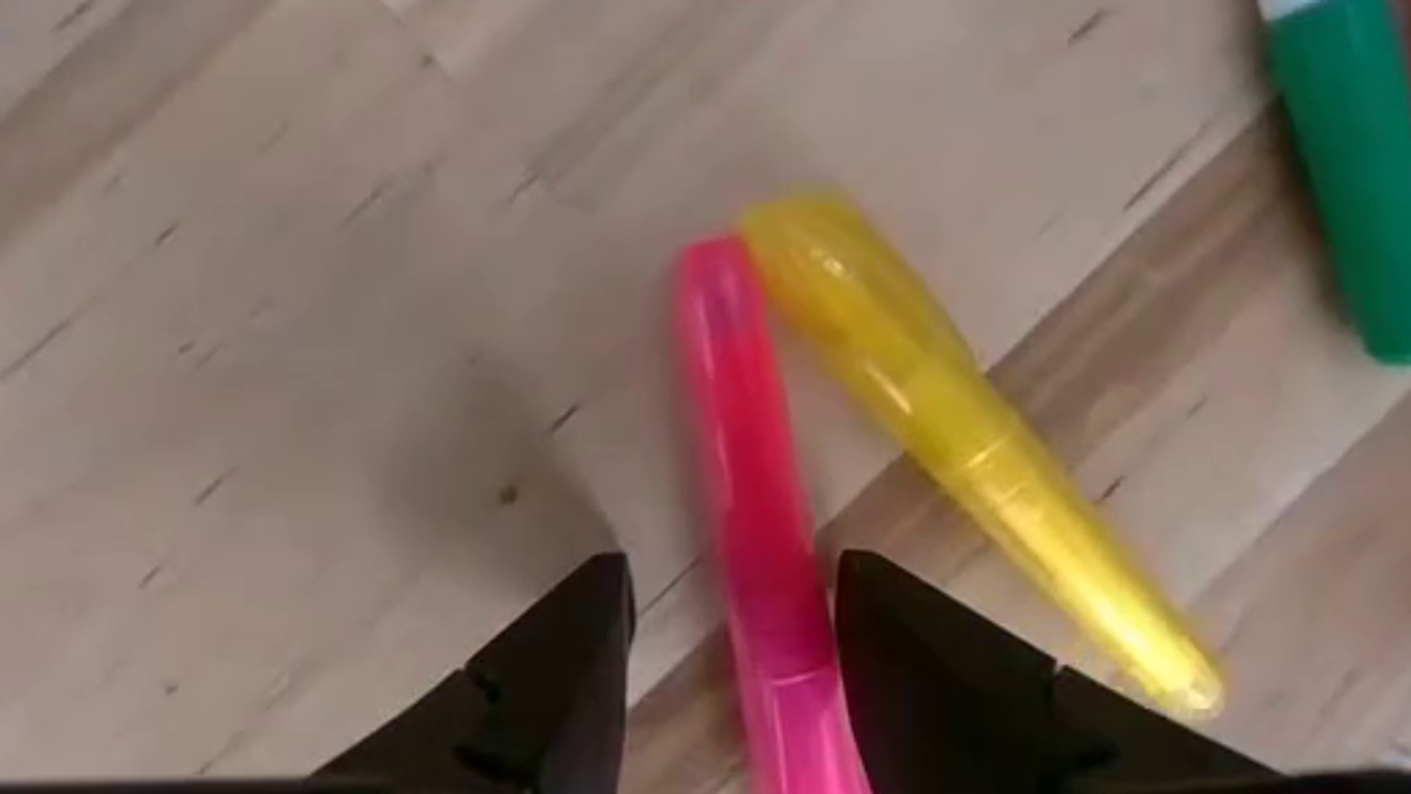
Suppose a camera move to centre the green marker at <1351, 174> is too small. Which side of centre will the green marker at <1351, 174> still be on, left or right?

right

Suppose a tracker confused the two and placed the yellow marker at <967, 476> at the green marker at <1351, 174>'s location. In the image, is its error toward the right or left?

right

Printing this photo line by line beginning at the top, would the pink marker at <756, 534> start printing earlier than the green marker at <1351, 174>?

no

